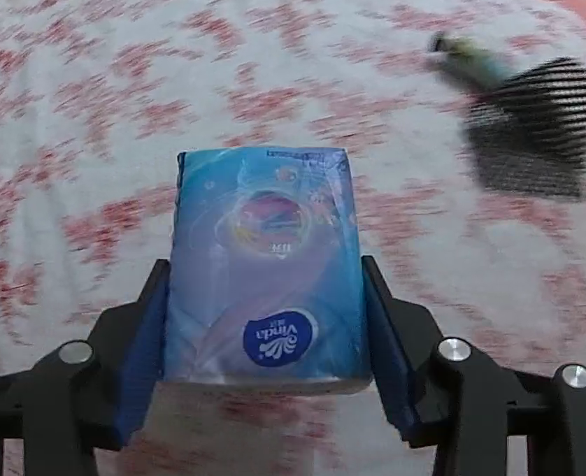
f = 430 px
**Assess if pixel x=115, y=278 is at a larger distance from the camera than pixel x=303, y=453.
[a] No
[b] Yes**
b

**How far is pixel x=60, y=246 from me, looking through this camera?
[a] 8.0 centimeters
[b] 3.8 centimeters
[c] 36.3 centimeters
[d] 17.1 centimeters**
d

**how far away is pixel x=386, y=144 from the camera in this shot
[a] 22.2 centimeters
[b] 10.8 centimeters**
a

**Not the pixel distance, the real one: how far is pixel x=519, y=192 from pixel x=415, y=259?
[a] 13.5 centimeters
[b] 8.2 centimeters
[c] 22.2 centimeters**
b

